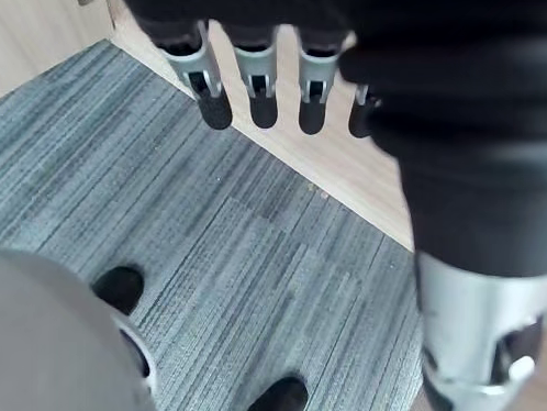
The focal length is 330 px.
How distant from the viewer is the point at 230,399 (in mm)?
564

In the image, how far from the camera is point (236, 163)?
24.69 inches

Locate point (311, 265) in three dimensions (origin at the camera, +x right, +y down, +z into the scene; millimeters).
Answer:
(74, 114, 637)

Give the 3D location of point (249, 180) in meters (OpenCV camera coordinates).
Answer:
(-0.043, -0.047, 0.629)

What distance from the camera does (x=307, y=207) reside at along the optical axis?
0.653 meters

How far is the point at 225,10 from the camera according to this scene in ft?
0.223

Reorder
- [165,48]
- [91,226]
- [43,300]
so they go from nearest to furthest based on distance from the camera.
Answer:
[165,48] < [43,300] < [91,226]

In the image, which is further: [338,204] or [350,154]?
[338,204]

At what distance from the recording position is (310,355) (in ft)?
1.999

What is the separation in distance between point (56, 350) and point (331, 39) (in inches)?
6.21

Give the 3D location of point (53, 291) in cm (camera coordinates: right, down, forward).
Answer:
(-9.8, 3.9, 16.4)

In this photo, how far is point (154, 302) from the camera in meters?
0.556

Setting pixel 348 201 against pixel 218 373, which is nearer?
pixel 218 373

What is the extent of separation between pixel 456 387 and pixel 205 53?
12.2 centimetres

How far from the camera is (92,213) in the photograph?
1.807ft

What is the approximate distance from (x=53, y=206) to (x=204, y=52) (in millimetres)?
520

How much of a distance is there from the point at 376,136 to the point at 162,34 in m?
0.074

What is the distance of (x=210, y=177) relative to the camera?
2.000 feet

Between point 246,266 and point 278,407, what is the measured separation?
0.232 metres

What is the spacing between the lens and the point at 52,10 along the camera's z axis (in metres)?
0.434

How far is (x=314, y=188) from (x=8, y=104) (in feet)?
1.680

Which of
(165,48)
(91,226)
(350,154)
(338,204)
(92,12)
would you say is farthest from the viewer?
(338,204)

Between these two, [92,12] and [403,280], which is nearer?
[92,12]
